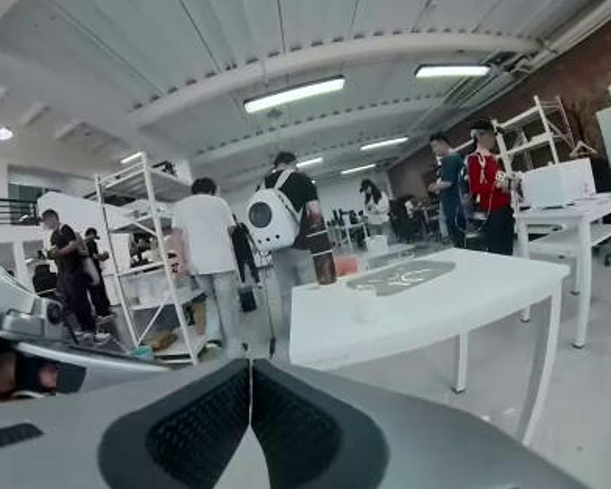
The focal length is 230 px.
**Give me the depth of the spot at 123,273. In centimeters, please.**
Around 175.3 centimeters.

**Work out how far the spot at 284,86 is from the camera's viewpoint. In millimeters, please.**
Estimated at 2863 millimeters.

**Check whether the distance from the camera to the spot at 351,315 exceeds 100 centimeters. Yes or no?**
no

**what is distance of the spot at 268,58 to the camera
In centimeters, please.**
Approximately 217.4 centimeters.

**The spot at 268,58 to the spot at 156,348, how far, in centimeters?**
Estimated: 321.5 centimeters.

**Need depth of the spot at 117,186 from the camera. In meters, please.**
1.786 meters from the camera.

